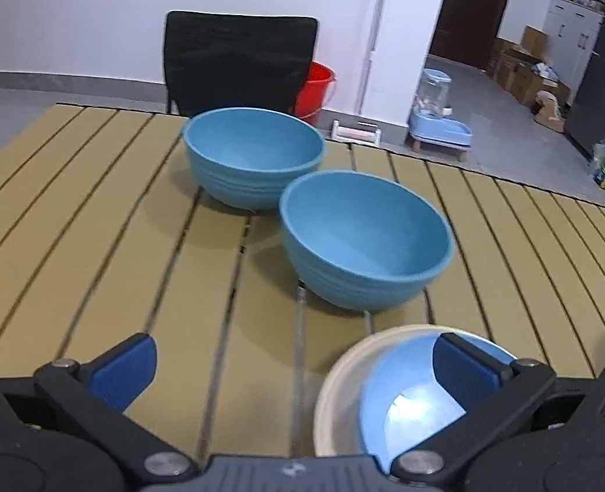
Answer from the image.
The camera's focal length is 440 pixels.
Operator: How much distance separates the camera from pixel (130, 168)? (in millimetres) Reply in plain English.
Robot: The camera is separated from pixel (130, 168) by 488 mm.
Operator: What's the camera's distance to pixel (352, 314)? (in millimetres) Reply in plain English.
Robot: Seen from the camera, pixel (352, 314) lies at a depth of 369 mm.
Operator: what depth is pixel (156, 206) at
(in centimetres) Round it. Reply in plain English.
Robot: Relative to the camera, pixel (156, 206) sits at a depth of 44 cm.
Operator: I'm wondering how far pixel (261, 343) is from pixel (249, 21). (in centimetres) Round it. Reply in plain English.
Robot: Straight-line distance, pixel (249, 21) to pixel (261, 343): 78 cm.
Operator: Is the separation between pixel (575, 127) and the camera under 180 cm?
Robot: nope
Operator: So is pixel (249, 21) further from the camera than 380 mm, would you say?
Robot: yep
